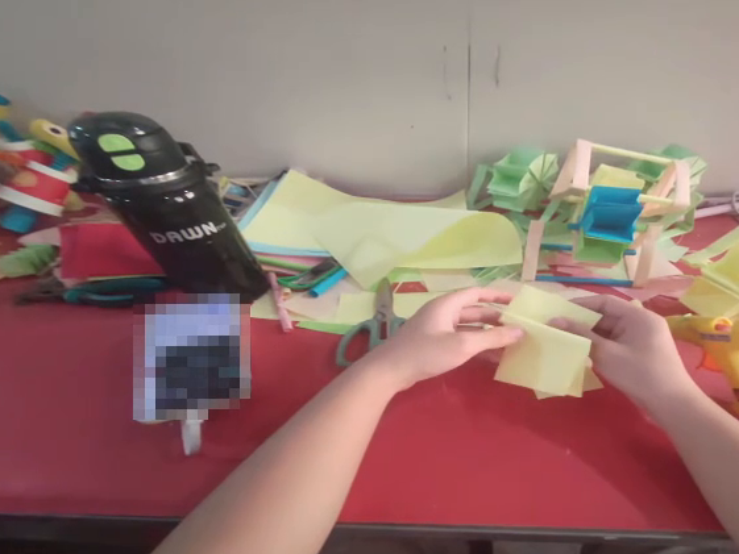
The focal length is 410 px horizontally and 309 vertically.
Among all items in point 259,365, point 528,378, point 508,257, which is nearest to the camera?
point 528,378

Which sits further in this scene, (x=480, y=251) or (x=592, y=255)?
(x=480, y=251)

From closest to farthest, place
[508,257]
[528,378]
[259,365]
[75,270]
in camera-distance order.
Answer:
1. [528,378]
2. [259,365]
3. [508,257]
4. [75,270]

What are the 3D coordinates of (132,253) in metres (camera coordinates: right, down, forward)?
(-0.259, -0.031, 0.559)

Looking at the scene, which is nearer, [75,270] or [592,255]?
[592,255]

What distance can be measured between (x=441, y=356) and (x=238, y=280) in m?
0.292

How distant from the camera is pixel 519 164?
554mm

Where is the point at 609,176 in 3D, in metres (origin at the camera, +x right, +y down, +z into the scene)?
(0.295, -0.169, 0.485)

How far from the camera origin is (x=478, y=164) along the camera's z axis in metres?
0.655

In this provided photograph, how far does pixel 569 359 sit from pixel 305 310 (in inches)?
11.61

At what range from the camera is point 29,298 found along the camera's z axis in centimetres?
57.4

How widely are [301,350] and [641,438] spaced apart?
321mm

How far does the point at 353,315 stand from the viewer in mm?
463

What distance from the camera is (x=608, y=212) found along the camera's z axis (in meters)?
0.389

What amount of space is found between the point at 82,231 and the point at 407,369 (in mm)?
472

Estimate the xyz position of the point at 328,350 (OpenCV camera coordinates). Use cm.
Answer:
(-3.8, 9.7, 42.1)

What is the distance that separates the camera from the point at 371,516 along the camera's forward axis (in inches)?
11.21

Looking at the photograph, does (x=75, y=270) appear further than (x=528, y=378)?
Yes

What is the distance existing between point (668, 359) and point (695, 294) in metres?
0.157

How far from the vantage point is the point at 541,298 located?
0.324m

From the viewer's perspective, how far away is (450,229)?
0.501 metres

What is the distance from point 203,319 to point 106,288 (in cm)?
22.0

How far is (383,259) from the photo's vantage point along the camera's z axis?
51.7cm
